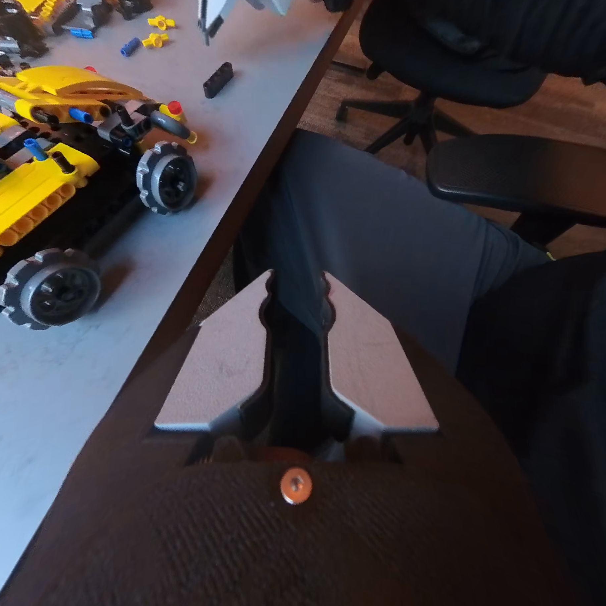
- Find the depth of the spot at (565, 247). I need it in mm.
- 1024mm.
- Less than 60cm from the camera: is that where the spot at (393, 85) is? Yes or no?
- No.
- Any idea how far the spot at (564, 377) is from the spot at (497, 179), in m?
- 0.205m.
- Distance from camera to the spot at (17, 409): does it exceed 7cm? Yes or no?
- Yes.
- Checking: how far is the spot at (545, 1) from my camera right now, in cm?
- 20.2cm.
